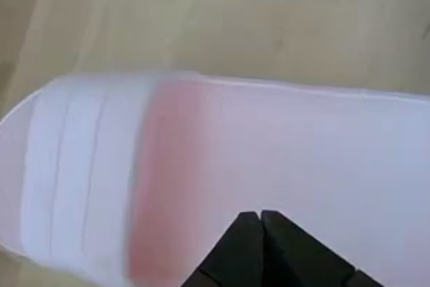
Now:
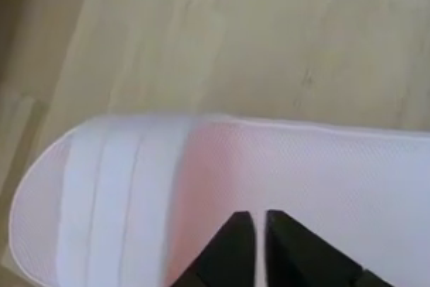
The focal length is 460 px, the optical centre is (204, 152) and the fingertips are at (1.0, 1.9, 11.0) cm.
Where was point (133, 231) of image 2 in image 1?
[98, 194]
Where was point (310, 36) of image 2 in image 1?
out of view
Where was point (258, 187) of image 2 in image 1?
[224, 148]
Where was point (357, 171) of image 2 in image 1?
[324, 131]
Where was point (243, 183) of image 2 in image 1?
[209, 143]
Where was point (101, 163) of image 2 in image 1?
[65, 125]
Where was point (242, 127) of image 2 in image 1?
[211, 86]
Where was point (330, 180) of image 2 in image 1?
[297, 140]
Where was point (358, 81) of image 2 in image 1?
[329, 40]
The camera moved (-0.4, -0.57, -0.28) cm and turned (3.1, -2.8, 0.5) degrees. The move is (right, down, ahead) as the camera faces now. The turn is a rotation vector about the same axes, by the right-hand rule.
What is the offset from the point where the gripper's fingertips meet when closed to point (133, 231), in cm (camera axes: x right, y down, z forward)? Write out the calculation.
Match in image 1: (98, 194)
Lens distortion: small
Corrected for the turn = (98, 194) rotated by (-3.1, 2.8, -0.5) degrees = (121, 220)
Shift in x = 121 − 133 = -12 px
Pixels from centre = 121 − 204 = -83 px
Depth = (focal length × move right − pixels from centre × move ahead) / shift = (460 × (-0.4) − (-83) × (-0.28)) / (-12) = (-184 − 23.24) / (-12) = -207.24 / (-12) = 17.3 cm
Right of the camera = (x − centre x) × depth / focal length = (133 − 204) × 17.3 / 460 = -2.7 cm
Down from the camera = (y − centre y) × depth / focal length = (231 − 152) × 17.3 / 460 = 3.0 cm
Offset = (right, down, depth) − fingertips = (-2.7, 3.0, 17.3) − (1.0, 1.9, 11.0) = (-3.7, 1.1, 6.3) cm
Between the fingers? no
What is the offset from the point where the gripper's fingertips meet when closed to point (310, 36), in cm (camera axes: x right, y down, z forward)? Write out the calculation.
Match in image 1: out of view, so can't triangulate
Depth ≈ 21.3 cm
Right of the camera = (x − centre x) × depth / focal length = (310 − 204) × 21.3 / 460 = 4.9 cm
Down from the camera = (y − centre y) × depth / focal length = (36 − 152) × 21.3 / 460 = -5.4 cm
Offset = (right, down, depth) − fingertips = (4.9, -5.4, 21.3) − (1.0, 1.9, 11.0) = (3.9, -7.3, 10.3) cm
Between the fingers? no
